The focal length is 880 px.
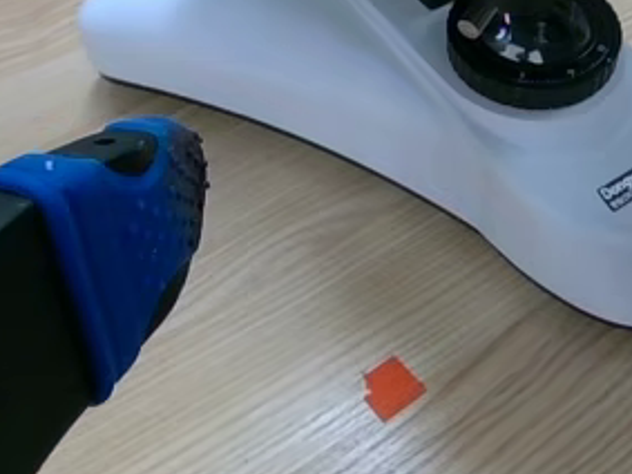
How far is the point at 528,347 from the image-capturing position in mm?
331

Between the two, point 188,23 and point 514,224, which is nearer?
point 514,224

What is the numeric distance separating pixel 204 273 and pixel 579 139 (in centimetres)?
16.0

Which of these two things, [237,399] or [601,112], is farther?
[237,399]

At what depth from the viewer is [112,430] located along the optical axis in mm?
336

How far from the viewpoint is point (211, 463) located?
12.78 inches

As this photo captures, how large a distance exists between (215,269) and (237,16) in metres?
0.10

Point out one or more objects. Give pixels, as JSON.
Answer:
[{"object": "diaphragm", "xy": [530, 25]}]

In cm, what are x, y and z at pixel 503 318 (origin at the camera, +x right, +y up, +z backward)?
(7.3, -3.2, -33.9)

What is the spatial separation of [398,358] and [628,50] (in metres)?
0.15

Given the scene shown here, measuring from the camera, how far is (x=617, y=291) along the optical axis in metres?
0.31

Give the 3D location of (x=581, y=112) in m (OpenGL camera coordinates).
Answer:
(0.094, 0.044, -0.302)

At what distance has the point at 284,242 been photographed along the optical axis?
0.37 meters

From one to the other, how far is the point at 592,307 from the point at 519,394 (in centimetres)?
4.2

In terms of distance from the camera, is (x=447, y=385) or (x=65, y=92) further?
(x=65, y=92)

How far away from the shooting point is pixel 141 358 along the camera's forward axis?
35.1 cm

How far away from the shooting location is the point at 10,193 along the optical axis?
9.3 cm

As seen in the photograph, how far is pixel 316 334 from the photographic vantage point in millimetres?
347
